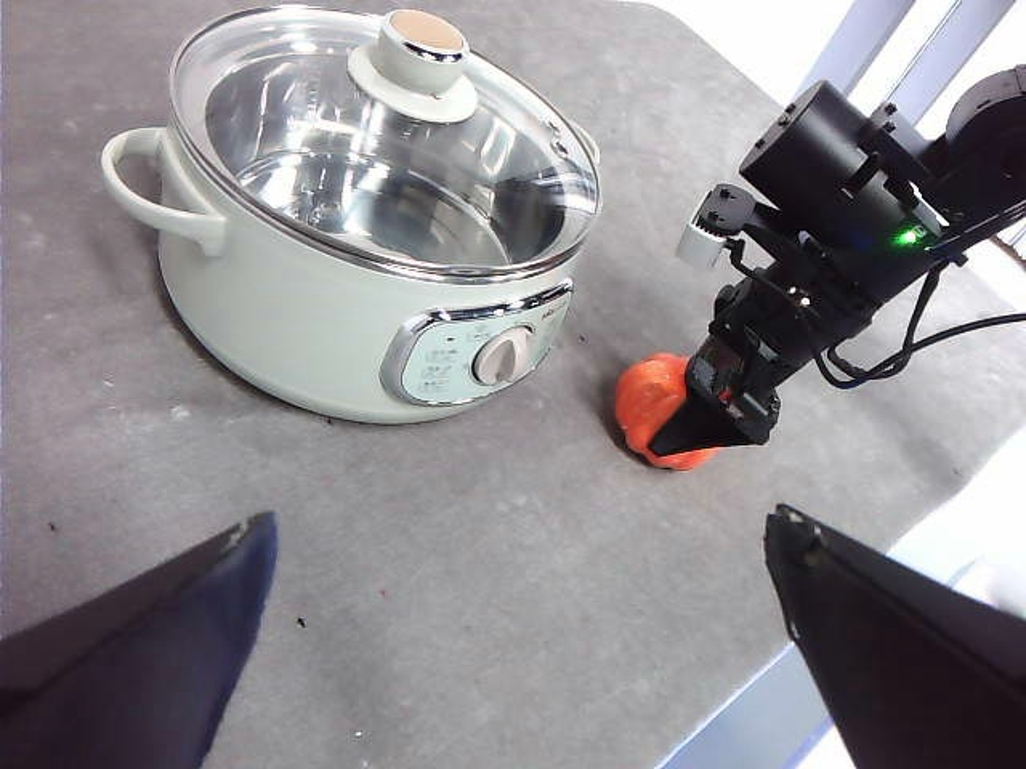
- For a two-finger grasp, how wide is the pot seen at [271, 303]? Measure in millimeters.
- That'd be about 244 millimeters.
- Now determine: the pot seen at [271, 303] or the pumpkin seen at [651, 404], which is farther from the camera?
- The pumpkin, by depth.
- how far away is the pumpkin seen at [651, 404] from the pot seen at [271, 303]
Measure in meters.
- Roughly 0.246 meters in a straight line.
